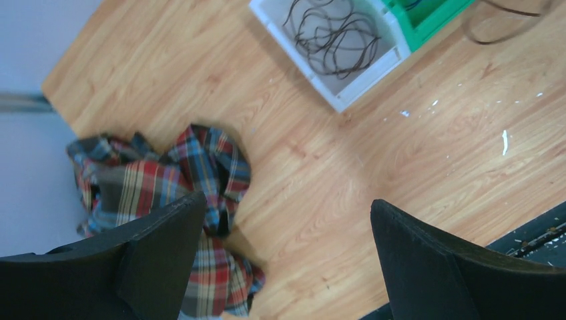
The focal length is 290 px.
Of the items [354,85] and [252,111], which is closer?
[354,85]

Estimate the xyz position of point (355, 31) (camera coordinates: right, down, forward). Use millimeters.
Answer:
(96, -187, 409)

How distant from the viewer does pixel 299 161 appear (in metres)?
0.461

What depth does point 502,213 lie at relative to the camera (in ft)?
1.327

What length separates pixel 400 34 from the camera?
0.345 meters

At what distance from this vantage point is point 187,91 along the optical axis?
0.486m

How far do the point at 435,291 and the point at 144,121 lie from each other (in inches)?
21.22

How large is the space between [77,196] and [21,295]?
1.912 feet

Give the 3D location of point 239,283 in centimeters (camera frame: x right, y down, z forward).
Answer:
(-7.4, 18.5, 44.1)

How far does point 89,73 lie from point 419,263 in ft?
2.063

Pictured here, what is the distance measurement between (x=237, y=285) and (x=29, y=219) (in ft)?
1.110

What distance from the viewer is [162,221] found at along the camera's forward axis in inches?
3.89

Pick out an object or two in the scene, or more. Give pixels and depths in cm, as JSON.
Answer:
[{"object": "plaid cloth", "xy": [167, 180], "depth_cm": 40.8}]

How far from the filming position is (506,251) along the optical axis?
1.402ft

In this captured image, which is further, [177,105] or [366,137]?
[177,105]

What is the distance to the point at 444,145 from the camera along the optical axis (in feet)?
1.340

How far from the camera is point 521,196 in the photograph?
0.395 metres

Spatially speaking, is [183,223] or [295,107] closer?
[183,223]
